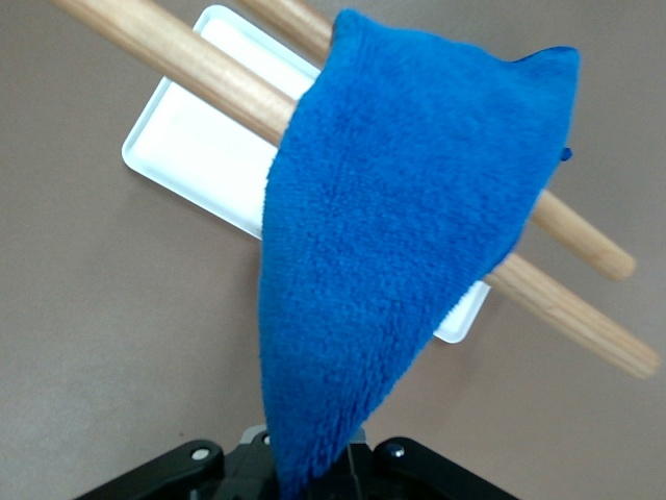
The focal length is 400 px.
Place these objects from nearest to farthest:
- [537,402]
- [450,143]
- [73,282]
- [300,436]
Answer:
[300,436] → [450,143] → [73,282] → [537,402]

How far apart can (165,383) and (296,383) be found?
0.575ft

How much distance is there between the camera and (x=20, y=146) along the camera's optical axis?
214 millimetres

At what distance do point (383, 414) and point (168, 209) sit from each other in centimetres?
19.0

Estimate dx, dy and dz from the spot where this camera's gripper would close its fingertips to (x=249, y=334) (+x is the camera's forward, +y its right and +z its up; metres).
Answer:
(0.083, -0.043, 0.013)

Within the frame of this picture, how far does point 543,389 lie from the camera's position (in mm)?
299

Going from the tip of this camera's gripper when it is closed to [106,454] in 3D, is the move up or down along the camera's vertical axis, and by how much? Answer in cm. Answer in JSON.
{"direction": "down", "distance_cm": 5.4}

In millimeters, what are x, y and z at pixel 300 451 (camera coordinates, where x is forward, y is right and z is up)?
(92, -8, -45)

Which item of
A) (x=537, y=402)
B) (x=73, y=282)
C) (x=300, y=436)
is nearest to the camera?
(x=300, y=436)

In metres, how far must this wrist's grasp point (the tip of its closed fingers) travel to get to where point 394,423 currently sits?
0.131

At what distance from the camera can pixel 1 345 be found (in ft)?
0.712

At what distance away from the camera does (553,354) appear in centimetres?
30.0

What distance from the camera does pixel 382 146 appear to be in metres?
0.117

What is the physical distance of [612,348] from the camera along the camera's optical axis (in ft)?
0.506

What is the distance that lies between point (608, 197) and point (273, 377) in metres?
0.311

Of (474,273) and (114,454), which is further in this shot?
(114,454)

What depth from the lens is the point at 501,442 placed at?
11.55 inches

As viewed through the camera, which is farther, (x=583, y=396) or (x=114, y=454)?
(x=583, y=396)

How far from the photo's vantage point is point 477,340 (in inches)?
11.21

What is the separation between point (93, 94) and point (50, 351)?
0.474 ft

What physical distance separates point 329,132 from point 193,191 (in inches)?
5.59

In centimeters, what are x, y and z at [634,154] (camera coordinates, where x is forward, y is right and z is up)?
(30.6, 22.8, 7.6)

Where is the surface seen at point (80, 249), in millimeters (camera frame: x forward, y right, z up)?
(223, -143, 3)

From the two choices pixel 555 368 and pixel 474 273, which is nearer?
pixel 474 273

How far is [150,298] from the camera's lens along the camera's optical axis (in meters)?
0.233

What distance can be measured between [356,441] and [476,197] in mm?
79

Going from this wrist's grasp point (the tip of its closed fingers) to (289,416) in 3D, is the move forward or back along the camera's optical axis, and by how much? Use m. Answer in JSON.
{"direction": "back", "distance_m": 0.070}
